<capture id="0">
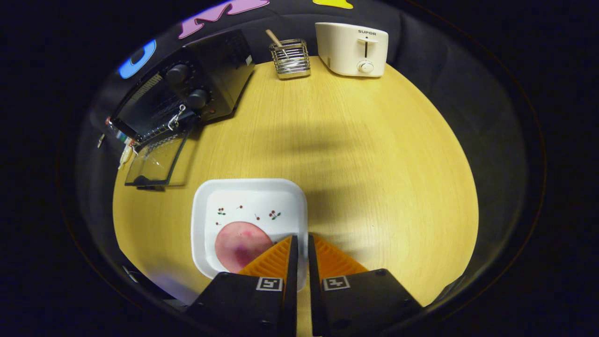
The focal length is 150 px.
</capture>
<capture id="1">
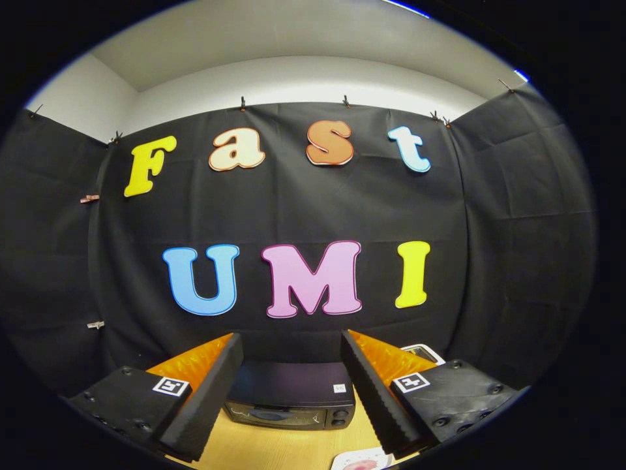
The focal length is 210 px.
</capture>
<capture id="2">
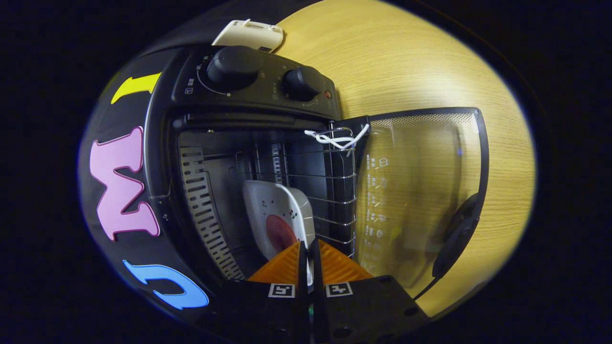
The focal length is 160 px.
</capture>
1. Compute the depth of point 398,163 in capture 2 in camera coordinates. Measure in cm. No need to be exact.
15 cm
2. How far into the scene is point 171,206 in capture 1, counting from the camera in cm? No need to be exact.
72 cm
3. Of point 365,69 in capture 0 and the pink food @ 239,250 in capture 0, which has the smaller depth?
the pink food @ 239,250 in capture 0
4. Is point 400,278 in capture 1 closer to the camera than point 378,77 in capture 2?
no
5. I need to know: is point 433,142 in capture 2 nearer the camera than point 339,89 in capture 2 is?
yes
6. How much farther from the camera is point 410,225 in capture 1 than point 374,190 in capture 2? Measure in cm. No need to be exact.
64 cm
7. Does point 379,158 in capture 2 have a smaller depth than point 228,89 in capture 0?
yes
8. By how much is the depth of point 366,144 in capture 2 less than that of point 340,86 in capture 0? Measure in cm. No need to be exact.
7 cm
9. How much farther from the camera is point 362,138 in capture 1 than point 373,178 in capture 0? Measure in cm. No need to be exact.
68 cm
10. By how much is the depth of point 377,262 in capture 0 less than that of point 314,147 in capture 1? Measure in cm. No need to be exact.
69 cm
